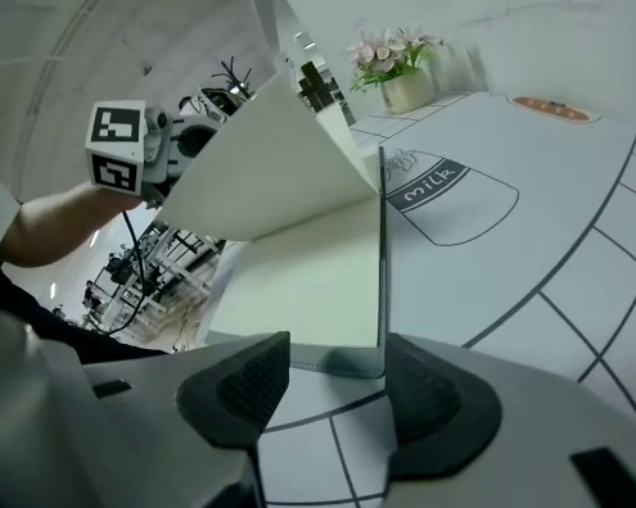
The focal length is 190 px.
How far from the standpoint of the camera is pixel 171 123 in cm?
18.7

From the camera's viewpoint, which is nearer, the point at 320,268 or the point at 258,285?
the point at 320,268

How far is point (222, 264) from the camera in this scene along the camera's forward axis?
323 millimetres

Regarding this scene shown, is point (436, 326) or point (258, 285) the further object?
point (258, 285)

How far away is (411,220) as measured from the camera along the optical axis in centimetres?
15.4

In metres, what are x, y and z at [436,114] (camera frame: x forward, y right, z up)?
(0.251, 0.203, 0.243)

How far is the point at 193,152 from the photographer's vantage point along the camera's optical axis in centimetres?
21.4

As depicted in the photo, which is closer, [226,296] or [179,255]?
[226,296]

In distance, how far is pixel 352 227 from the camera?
0.17 m

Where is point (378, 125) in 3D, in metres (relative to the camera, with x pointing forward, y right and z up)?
(0.360, 0.130, 0.285)

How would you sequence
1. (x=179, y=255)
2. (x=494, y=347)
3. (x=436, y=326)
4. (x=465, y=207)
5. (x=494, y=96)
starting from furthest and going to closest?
(x=179, y=255) → (x=494, y=96) → (x=465, y=207) → (x=436, y=326) → (x=494, y=347)

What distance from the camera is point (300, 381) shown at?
0.12 metres

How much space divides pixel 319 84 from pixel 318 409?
2.79 m

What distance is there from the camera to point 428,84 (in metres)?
0.28

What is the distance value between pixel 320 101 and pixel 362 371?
109.21 inches

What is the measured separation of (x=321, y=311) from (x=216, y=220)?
6.75 inches

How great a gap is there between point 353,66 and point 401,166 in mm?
280

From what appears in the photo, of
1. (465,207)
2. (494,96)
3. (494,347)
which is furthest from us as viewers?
(494,96)

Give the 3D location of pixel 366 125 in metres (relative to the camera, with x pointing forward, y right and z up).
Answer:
(0.403, 0.115, 0.315)

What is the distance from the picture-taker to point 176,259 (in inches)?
130.35

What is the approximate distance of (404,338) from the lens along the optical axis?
84 mm

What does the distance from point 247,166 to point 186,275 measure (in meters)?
2.84

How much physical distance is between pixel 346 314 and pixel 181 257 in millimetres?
4039
